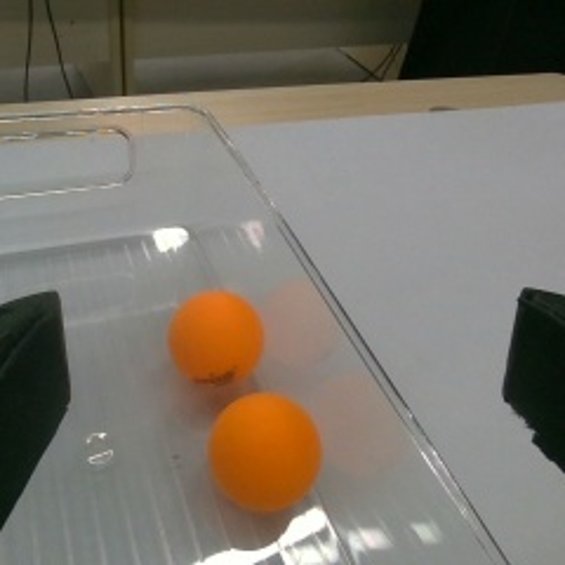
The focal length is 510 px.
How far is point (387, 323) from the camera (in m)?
0.271
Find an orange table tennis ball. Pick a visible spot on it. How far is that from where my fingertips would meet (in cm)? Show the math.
Where the fingertips would meet: at (279, 316), depth ≈ 11.4 cm
Orange table tennis ball: at (264, 443), depth ≈ 17.2 cm
Ahead = object depth - fingertip depth = 17.2 - 11.4 = 5.8 cm
Right of the fingertips ≈ 0.0 cm
Down from the fingertips ≈ 4.7 cm
Straight-line distance = √(ahead² + right² + down²) = √(5.8² + 0.0² + 4.7²) = 7.5 cm
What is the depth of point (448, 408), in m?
0.238
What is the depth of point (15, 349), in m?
0.074
